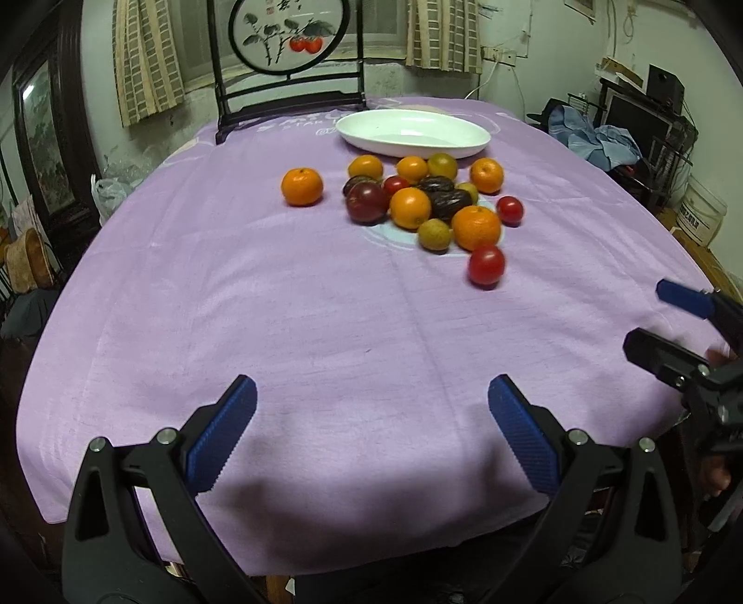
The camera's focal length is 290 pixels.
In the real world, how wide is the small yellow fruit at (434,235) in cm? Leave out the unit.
2.7

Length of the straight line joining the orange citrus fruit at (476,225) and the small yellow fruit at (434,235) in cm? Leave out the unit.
3.6

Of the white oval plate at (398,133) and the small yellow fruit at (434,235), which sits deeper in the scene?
white oval plate

